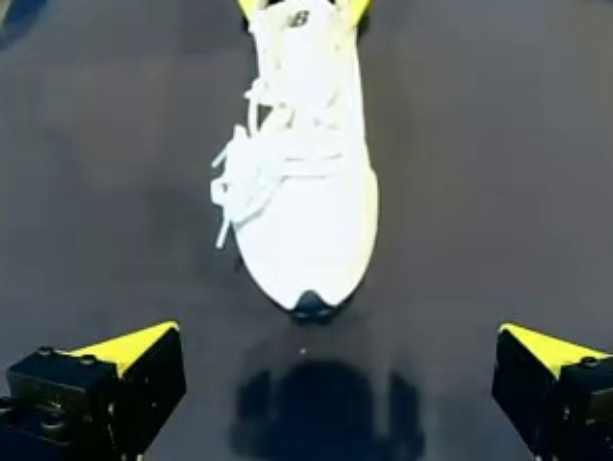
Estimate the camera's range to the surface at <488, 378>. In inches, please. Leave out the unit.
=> 11.7
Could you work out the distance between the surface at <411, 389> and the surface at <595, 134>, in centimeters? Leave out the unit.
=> 28.3
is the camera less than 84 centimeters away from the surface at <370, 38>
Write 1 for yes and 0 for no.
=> 1
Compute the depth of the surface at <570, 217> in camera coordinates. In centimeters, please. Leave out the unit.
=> 32.4
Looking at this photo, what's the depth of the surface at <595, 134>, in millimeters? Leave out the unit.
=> 341
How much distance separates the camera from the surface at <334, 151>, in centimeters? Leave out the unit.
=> 26.6
